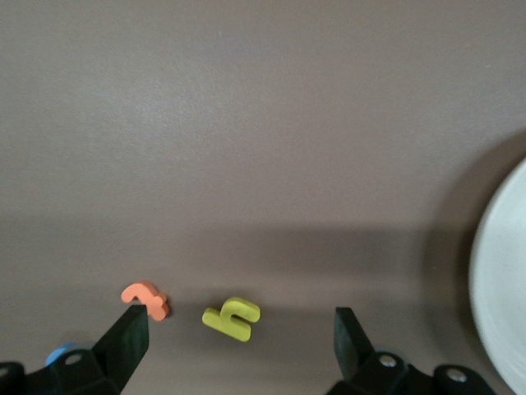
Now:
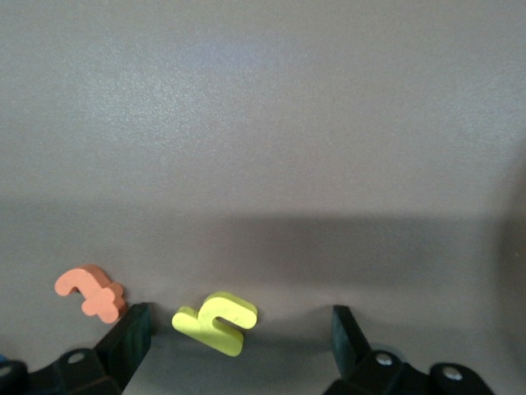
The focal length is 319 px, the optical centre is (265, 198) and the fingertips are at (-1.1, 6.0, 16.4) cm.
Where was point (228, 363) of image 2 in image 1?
[242, 346]
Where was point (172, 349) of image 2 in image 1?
[202, 338]
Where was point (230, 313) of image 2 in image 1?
[242, 311]
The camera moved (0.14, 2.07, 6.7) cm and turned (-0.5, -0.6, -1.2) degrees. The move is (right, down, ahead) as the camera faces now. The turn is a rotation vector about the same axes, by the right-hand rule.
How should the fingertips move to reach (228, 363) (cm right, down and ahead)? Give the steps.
In image 1: (242, 346)
Lens distortion: small
Corrected for the turn = (242, 346) rotated by (0.5, 0.6, 1.2) degrees = (242, 342)
Shift in y = 342 − 363 = -21 px
Pixels from centre = 342 − 198 = 144 px
Depth = (focal length × move down − pixels from centre × move ahead) / shift = (319 × 2.07 − 144 × 6.7) / (-21) = (660.33 − 964.8) / (-21) = -304.47 / (-21) = 14.5 cm
Right of the camera = (x − centre x) × depth / focal length = (228 − 265) × 14.5 / 319 = -1.7 cm
Down from the camera = (y − centre y) × depth / focal length = (363 − 198) × 14.5 / 319 = 7.5 cm
From the fingertips = (right, down, depth) − fingertips = (-1.7, 7.5, 14.5) − (-1.1, 6.0, 16.4) = (-0.6, 1.5, -1.9) cm
Between the fingers? maybe
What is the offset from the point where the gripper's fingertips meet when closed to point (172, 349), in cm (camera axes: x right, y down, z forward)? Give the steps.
In image 1: (202, 338)
Lens distortion: small
Corrected for the turn = (202, 338) rotated by (0.5, 0.6, 1.2) degrees = (203, 333)
Shift in x = 203 − 172 = 31 px
Pixels from centre = 203 − 265 = -62 px
Depth = (focal length × move right − pixels from centre × move ahead) / shift = (319 × 0.14 − (-62) × 6.7) / 31 = (44.66 − (-415.4)) / 31 = 460.06 / 31 = 14.8 cm
Right of the camera = (x − centre x) × depth / focal length = (172 − 265) × 14.8 / 319 = -4.3 cm
Down from the camera = (y − centre y) × depth / focal length = (349 − 198) × 14.8 / 319 = 7.0 cm
From the fingertips = (right, down, depth) − fingertips = (-4.3, 7.0, 14.8) − (-1.1, 6.0, 16.4) = (-3.2, 1.0, -1.6) cm
Between the fingers? maybe
